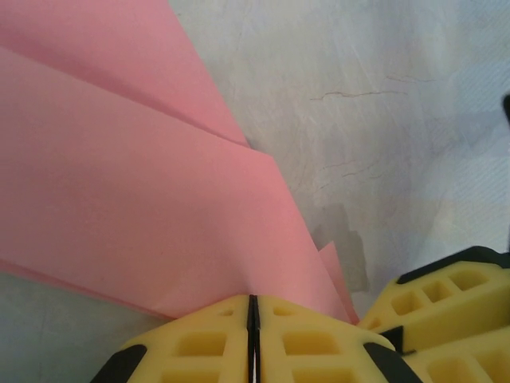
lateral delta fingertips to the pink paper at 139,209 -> left by 0.026 metres
